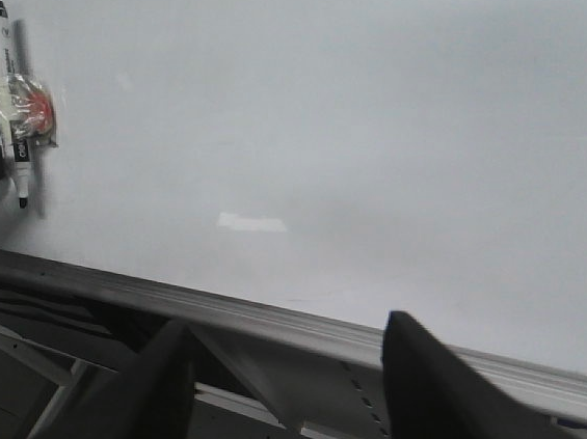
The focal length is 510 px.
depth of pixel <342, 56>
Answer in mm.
252 mm.
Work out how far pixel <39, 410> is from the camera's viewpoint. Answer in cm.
130.1 cm.
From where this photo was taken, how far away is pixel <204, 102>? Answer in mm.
297 mm.
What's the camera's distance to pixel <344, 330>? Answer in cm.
27.2 cm.
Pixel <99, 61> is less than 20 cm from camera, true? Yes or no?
No.
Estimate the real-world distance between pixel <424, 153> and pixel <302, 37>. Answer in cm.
8.7 cm.
